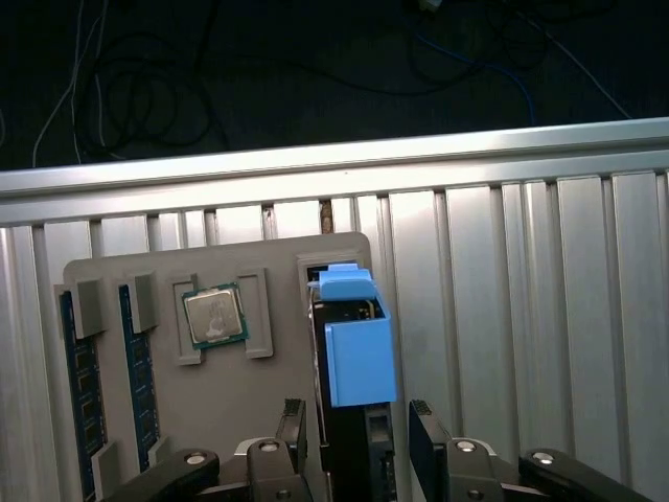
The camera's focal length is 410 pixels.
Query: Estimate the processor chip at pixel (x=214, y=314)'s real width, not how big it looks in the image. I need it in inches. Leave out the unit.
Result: 1.4
